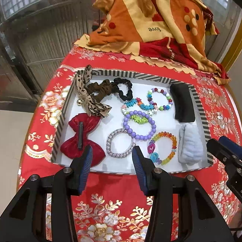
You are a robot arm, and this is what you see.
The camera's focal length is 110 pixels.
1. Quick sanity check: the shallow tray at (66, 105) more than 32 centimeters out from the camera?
no
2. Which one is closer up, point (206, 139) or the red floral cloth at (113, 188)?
the red floral cloth at (113, 188)
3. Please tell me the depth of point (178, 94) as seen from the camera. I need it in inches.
10.4 inches
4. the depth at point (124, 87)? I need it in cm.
28.6 centimeters
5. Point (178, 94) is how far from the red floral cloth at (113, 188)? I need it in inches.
10.3 inches
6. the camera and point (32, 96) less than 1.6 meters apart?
yes
